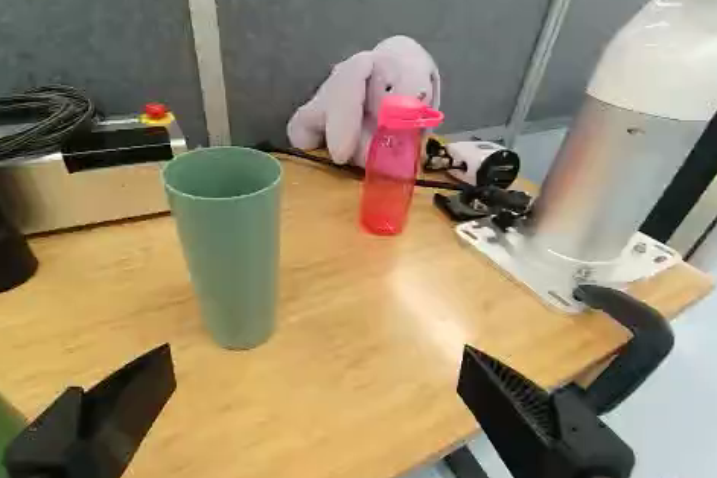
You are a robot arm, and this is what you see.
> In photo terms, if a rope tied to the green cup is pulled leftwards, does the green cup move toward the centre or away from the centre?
away from the centre
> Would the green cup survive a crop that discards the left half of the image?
no
